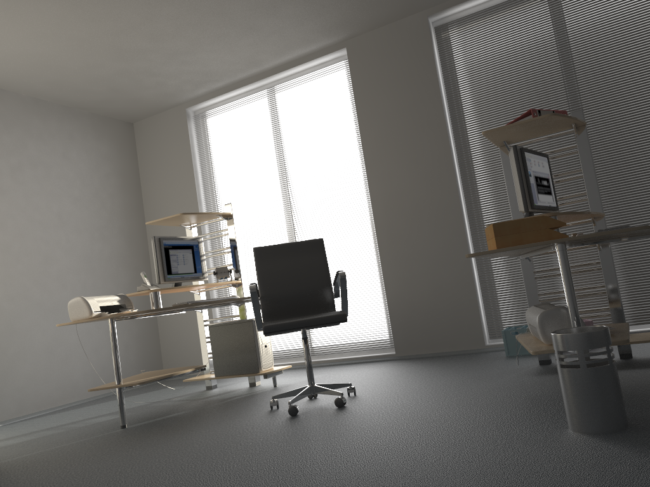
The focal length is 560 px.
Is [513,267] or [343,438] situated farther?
[513,267]

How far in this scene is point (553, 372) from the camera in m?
3.32

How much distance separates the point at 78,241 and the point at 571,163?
4.61m

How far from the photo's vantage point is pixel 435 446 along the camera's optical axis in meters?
2.19

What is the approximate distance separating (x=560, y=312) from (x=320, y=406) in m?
1.54

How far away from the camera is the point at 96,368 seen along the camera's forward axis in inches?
219

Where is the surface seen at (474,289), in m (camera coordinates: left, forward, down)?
(-1.25, 4.69, 0.38)

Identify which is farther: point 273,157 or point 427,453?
point 273,157

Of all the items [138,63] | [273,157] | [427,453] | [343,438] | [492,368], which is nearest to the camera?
[427,453]

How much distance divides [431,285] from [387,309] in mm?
503

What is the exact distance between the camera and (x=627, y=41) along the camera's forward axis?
4.25m

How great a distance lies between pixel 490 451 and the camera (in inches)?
80.0

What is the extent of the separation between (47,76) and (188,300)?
102 inches

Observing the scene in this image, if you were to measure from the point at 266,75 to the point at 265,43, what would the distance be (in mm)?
619

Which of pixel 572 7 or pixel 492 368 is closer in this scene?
pixel 492 368

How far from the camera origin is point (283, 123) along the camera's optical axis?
5.71 meters

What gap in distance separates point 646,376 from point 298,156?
3.67 metres

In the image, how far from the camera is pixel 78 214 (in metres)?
5.70

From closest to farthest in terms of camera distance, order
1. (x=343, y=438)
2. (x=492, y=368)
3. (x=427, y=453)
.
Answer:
(x=427, y=453), (x=343, y=438), (x=492, y=368)

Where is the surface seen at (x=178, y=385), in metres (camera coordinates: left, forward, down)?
(1.44, 5.56, 1.41)

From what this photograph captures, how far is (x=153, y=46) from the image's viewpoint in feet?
15.9

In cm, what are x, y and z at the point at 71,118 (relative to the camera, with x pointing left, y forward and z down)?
(263, 583, -130)

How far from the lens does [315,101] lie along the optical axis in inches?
217
